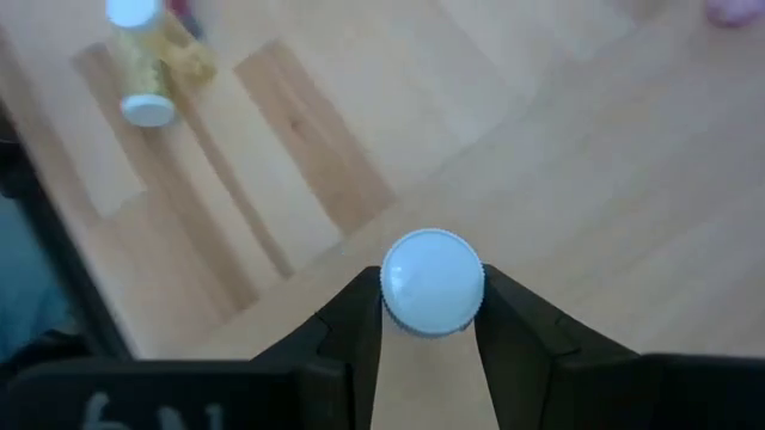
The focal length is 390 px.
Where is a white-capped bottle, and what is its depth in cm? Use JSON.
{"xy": [432, 283], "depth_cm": 9.3}
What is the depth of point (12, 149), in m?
0.25
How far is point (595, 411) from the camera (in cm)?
5.3
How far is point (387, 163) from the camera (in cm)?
23.3
